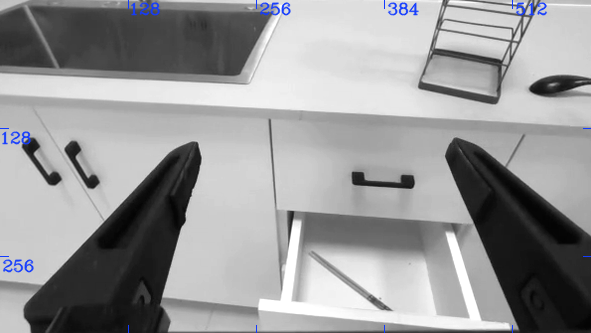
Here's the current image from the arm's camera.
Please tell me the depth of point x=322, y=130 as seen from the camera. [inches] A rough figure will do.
Approx. 19 in.
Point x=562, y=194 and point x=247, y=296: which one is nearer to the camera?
Point x=562, y=194.
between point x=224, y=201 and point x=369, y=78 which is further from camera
Point x=224, y=201.
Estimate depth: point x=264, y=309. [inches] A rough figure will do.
Approx. 19 in.
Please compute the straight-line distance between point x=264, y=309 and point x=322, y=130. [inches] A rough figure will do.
Approx. 11 in.
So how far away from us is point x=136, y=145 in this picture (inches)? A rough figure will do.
Approx. 21 in.
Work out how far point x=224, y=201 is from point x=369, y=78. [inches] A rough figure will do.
Approx. 13 in.
